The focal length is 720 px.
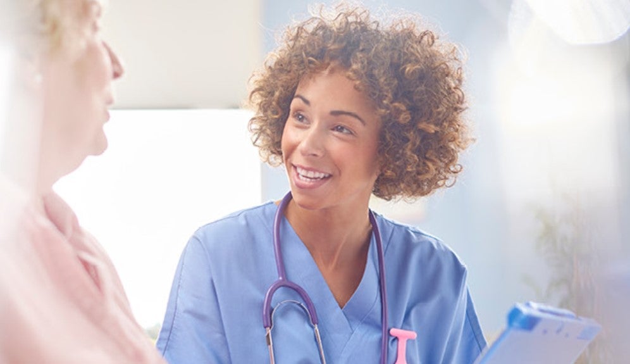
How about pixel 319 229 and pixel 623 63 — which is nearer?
pixel 319 229

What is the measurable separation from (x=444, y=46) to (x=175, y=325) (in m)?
0.52

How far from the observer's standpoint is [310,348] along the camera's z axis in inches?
33.7

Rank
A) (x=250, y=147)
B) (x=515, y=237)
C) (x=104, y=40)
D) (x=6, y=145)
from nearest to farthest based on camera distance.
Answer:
(x=6, y=145), (x=104, y=40), (x=250, y=147), (x=515, y=237)

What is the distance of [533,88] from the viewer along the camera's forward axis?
4.76 feet

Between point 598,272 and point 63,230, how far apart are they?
1134mm

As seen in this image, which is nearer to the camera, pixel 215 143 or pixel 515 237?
pixel 215 143

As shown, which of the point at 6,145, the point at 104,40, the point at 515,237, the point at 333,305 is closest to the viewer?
the point at 6,145

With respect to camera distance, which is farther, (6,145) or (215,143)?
(215,143)

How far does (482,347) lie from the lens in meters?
0.99

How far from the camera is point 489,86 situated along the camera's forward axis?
1.31m

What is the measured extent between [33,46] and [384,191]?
2.13 ft

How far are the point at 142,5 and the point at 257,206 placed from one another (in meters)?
0.30

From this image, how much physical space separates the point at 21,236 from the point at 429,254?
2.10 ft

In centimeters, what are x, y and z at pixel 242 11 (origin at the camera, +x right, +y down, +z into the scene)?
(-11, -25, 106)

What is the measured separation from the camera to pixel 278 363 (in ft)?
2.77

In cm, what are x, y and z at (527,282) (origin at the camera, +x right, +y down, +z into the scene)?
(38, 18, 130)

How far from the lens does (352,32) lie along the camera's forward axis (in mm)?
944

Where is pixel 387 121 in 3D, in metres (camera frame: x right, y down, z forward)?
(0.09, -0.08, 0.94)

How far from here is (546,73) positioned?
4.87 feet

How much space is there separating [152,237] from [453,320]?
0.43m

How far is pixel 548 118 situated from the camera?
1.44 metres

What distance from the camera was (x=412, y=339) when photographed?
0.91 m
